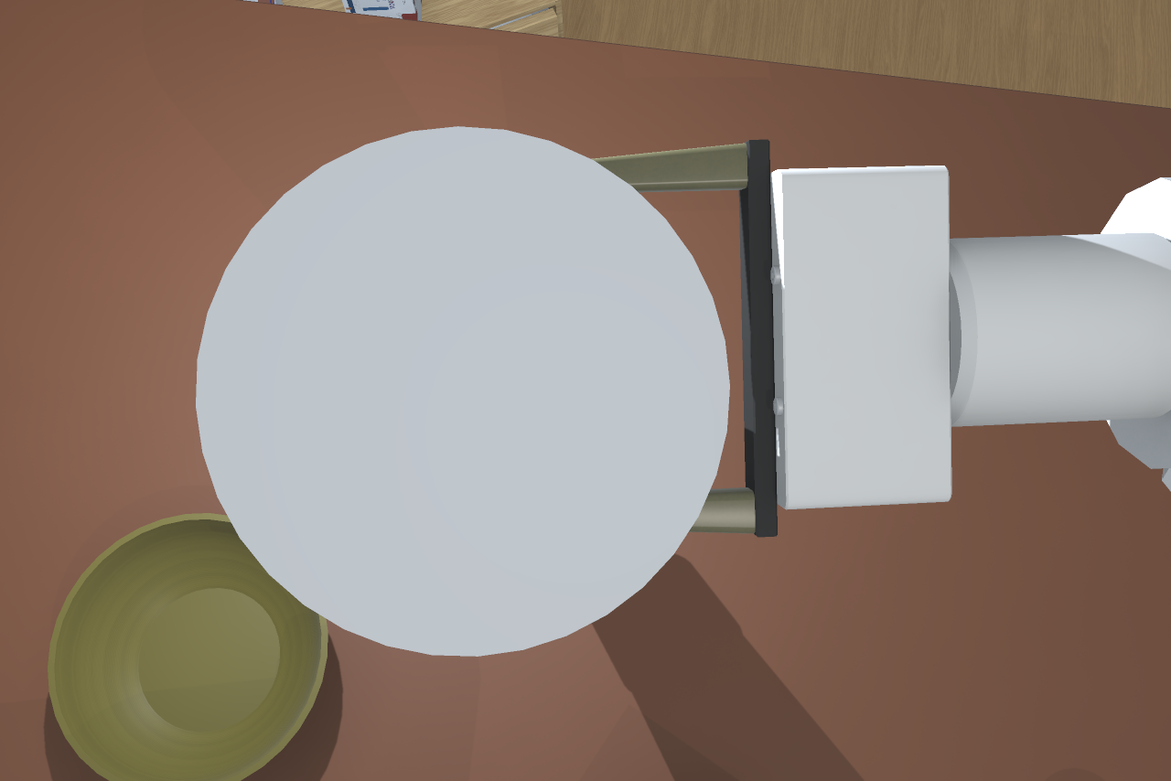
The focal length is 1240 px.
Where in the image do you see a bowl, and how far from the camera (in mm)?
(183, 657), 588 mm

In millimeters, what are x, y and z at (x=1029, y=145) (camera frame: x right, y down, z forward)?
(240, -132, 672)

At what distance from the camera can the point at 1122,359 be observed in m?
0.32

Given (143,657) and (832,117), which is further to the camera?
(832,117)

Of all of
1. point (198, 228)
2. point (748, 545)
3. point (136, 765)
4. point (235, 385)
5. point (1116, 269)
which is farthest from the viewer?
point (198, 228)

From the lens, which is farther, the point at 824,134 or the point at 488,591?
the point at 824,134

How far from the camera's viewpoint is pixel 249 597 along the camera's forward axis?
1.956 feet

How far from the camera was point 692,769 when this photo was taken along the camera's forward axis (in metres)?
0.57

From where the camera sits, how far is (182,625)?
0.59m

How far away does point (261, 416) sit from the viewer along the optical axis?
0.574ft

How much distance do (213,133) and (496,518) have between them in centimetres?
56.6

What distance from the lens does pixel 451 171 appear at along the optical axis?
175 mm

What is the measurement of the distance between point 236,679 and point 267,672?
0.01 meters

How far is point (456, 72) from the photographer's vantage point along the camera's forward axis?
0.69m

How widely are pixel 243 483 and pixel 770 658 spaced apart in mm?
446

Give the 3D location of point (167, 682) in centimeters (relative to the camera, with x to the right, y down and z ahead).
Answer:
(-19.6, 13.7, 58.4)

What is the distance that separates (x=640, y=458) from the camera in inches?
7.11

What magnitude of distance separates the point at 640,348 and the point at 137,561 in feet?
1.54
